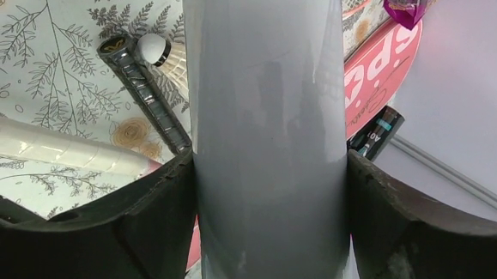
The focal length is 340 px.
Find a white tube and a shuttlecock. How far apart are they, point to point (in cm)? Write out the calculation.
White tube: at (23, 142), depth ≈ 23.3 cm
Shuttlecock: at (163, 54), depth ≈ 30.0 cm
Offset in the image plane ≈ 10.6 cm
Depth offset = 30.0 - 23.3 = 6.7 cm
Total distance = √(offset in the image plane² + depth offset²) = √(10.6² + 6.7²) = 12.5 cm
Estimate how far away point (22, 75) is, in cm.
25.2
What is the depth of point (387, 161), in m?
1.06
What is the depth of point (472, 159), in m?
0.89
